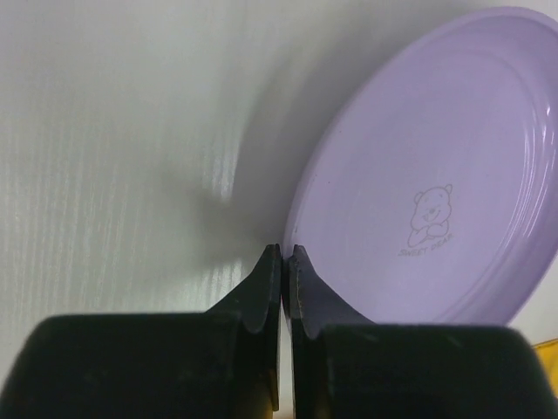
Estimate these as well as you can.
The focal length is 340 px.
**Question:** Give me the range from the camera to the point at (x=53, y=24). Give it in cm.
**Answer:** 9.7

**Question:** Give me the range from the camera to the point at (x=27, y=172). Give it in cm.
**Answer:** 10.4

**Question:** Give me the range from the camera to the point at (x=514, y=401). Give it in cm.
**Answer:** 2.9

**Question:** Give me the range from the camera to the point at (x=107, y=133). Give it in cm.
**Answer:** 11.1

